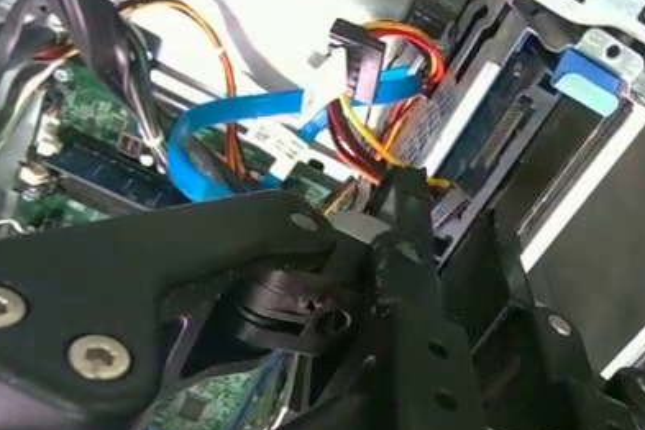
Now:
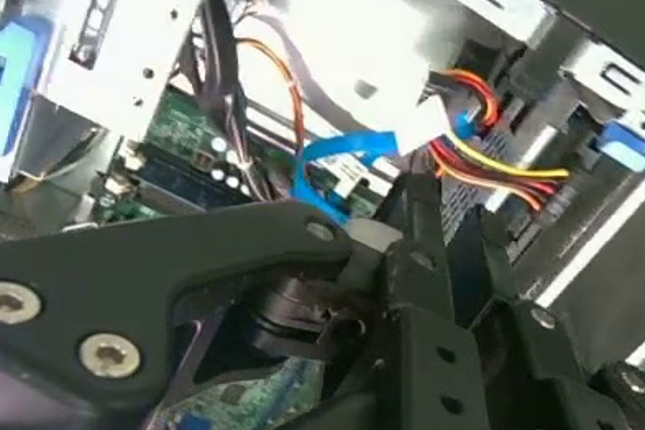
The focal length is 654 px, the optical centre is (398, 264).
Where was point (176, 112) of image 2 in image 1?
[94, 89]
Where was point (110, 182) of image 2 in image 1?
[26, 173]
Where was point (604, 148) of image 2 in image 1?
[561, 86]
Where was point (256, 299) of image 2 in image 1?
on the gripper
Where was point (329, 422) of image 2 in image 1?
on the gripper
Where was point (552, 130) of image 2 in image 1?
[495, 69]
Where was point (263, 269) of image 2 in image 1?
on the gripper
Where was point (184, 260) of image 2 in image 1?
on the gripper
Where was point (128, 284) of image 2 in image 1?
on the gripper
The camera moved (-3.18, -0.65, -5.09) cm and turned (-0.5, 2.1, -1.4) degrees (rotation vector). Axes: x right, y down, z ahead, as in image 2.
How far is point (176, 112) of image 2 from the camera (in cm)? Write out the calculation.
Same point in image 1: (94, 89)
Lens distortion: small
Corrected for the turn = (94, 89) rotated by (0.5, -2.1, 1.4) degrees = (68, 72)
Parallax in x = 68 - 176 = -108 px
Pixels from centre = 68 - 398 = -330 px
Depth = (focal length * move right - pixels from centre * move ahead) / parallax = (654 * (-3.18) - (-330) * (-5.09)) / (-108) = (-2079.72 - 1679.7) / (-108) = -3759.42 / (-108) = 34.8 cm
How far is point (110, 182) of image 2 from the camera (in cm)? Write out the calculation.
Same point in image 1: (26, 173)
Lens distortion: small
Corrected for the turn = (26, 173) rotated by (0.5, -2.1, 1.4) degrees = (-4, 156)
Parallax in x = -4 - 110 = -114 px
Pixels from centre = -4 - 398 = -402 px
Depth = (focal length * move right - pixels from centre * move ahead) / parallax = (654 * (-3.18) - (-402) * (-5.09)) / (-114) = (-2079.72 - 2046.18) / (-114) = -4125.9 / (-114) = 36.2 cm
